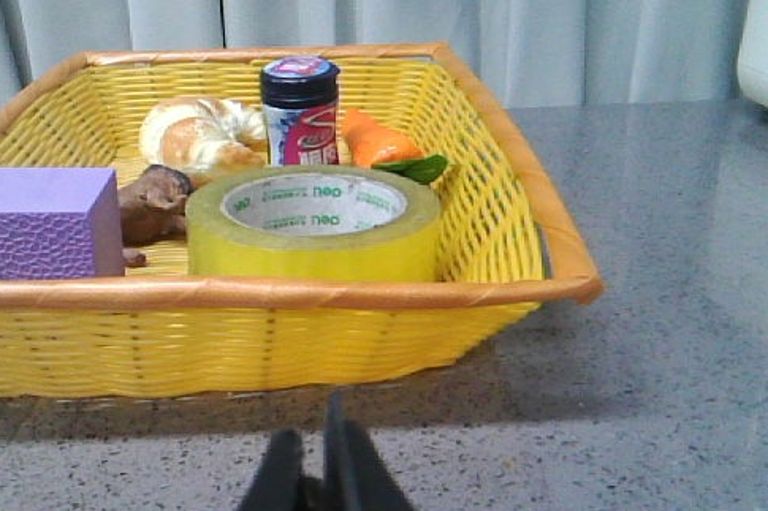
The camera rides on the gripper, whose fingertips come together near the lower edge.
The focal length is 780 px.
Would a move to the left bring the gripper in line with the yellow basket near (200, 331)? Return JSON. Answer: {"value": true}
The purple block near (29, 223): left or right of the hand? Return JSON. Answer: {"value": "left"}
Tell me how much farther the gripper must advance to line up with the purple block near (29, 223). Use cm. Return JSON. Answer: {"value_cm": 20.0}
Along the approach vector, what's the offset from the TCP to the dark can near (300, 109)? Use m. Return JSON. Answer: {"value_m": 0.371}
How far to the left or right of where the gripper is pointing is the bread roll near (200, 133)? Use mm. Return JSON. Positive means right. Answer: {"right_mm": -73}
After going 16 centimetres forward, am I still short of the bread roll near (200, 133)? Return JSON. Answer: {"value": true}
